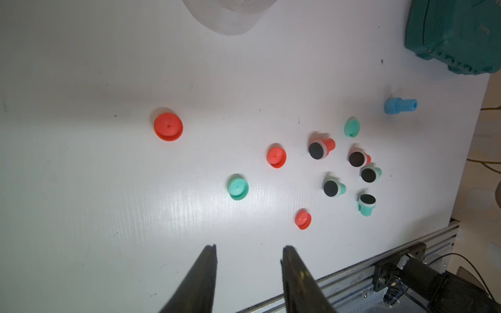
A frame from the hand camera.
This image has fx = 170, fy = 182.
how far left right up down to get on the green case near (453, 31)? Right by 29 centimeters, up by 12 centimeters
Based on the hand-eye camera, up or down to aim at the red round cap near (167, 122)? Up
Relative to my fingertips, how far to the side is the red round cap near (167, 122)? Left by 8 centimeters
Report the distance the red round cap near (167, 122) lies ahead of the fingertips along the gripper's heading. 11 centimeters
